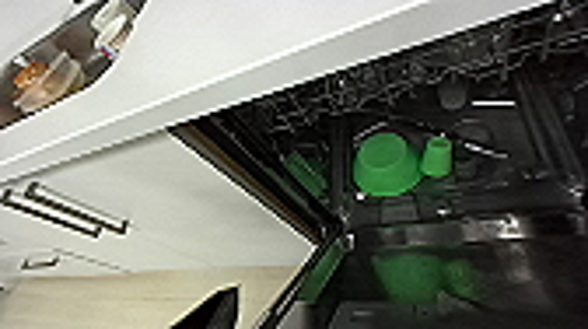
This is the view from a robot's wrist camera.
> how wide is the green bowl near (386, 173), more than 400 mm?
no
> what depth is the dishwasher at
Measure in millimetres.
899 mm
